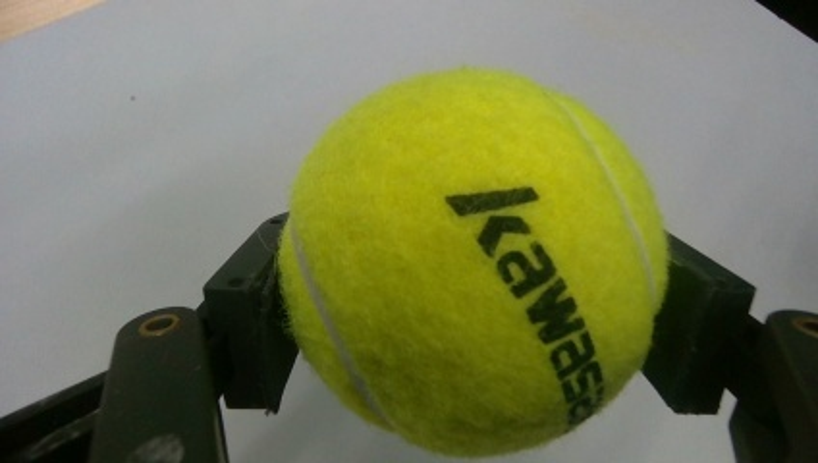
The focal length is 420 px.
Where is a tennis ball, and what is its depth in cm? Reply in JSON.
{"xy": [473, 255], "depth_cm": 4.1}
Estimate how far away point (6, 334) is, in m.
0.132
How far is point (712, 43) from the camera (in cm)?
27.4
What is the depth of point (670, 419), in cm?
16.5
